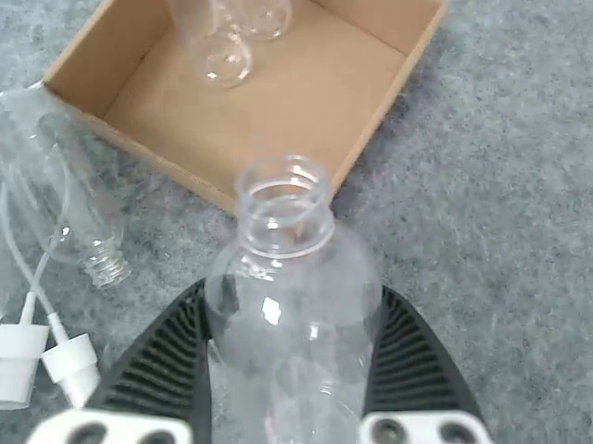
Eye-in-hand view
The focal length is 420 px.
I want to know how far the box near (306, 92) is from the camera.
Roughly 27.9 centimetres.

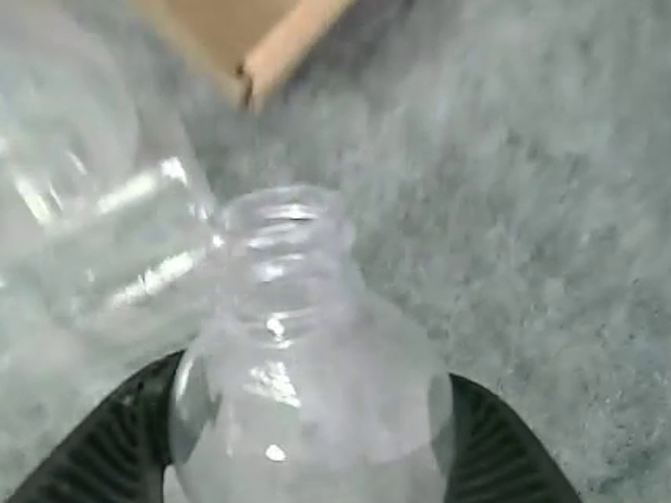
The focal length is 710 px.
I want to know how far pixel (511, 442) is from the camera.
Roughly 11.1 centimetres.

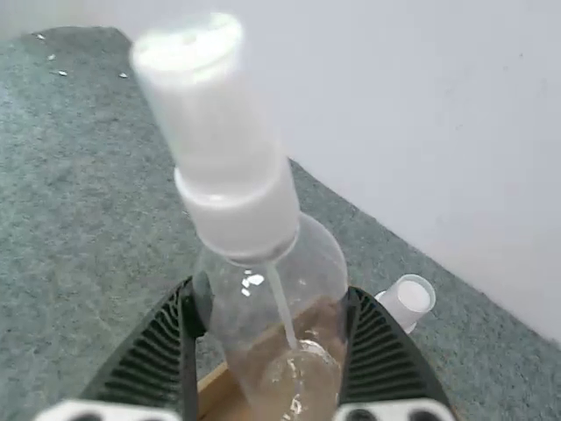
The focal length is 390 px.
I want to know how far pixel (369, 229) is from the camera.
Roughly 40.7 centimetres.

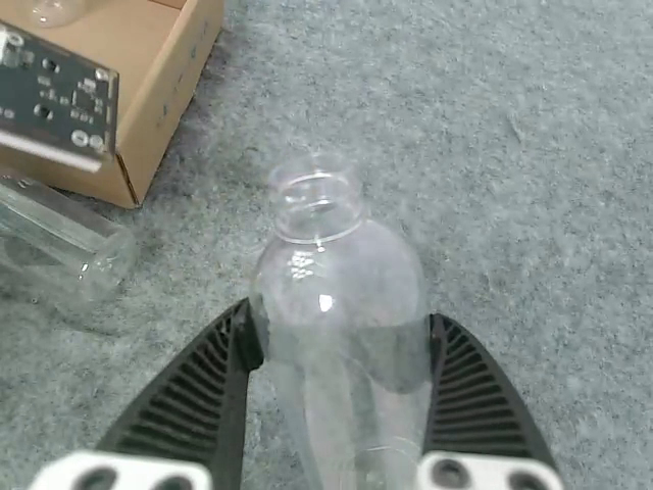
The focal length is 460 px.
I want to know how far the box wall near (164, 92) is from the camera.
Roughly 24.4 centimetres.

